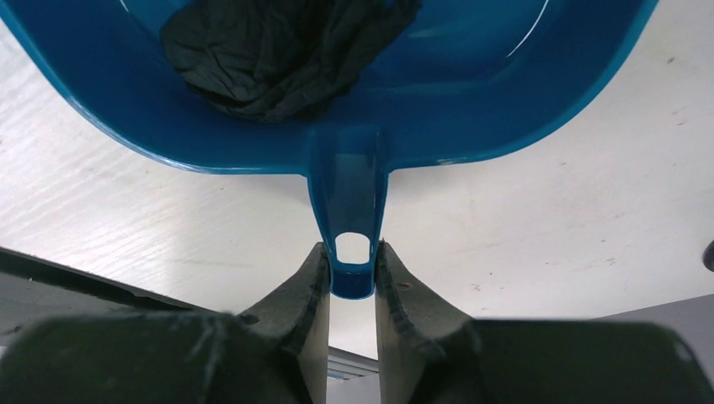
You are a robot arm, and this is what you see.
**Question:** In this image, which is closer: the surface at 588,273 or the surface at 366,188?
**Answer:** the surface at 366,188

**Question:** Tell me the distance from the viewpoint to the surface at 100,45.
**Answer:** about 8.2 centimetres

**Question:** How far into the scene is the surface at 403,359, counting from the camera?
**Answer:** about 7.7 centimetres

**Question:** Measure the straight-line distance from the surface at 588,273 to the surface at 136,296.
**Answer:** about 32.3 centimetres

